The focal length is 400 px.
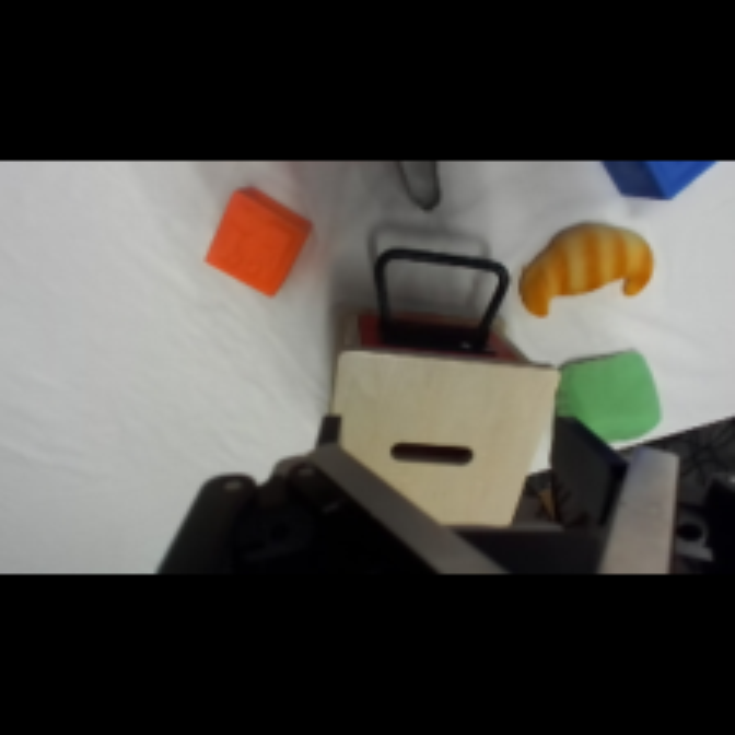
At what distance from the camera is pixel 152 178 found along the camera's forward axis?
0.311 m

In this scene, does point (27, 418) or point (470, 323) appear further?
point (27, 418)

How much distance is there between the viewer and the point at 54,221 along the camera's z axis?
321 mm

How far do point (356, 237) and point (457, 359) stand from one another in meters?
0.144

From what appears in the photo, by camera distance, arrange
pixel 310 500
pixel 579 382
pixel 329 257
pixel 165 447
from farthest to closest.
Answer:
pixel 165 447
pixel 579 382
pixel 329 257
pixel 310 500

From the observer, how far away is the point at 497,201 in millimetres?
328

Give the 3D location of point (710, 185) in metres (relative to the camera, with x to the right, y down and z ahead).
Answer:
(0.282, -0.155, 0.328)

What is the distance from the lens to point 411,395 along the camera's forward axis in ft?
0.900

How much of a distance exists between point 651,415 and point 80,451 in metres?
0.578

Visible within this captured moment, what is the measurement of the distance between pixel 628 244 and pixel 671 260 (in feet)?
0.205

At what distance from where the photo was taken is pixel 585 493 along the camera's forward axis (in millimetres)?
128

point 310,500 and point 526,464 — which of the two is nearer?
point 310,500

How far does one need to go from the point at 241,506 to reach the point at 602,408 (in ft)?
1.269

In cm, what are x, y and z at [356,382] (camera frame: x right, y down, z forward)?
(-0.9, 0.7, 26.8)

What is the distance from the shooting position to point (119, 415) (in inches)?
15.67

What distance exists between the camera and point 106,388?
38.5cm

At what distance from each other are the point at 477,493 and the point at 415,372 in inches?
4.67

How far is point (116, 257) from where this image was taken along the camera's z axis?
33.5 centimetres

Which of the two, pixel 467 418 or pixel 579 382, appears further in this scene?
pixel 579 382

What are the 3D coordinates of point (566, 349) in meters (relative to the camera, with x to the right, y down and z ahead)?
(0.192, -0.023, 0.387)

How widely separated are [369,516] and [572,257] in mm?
322

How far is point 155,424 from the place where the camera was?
0.405m

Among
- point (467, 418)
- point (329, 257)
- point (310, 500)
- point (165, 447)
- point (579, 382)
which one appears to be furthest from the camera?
point (165, 447)
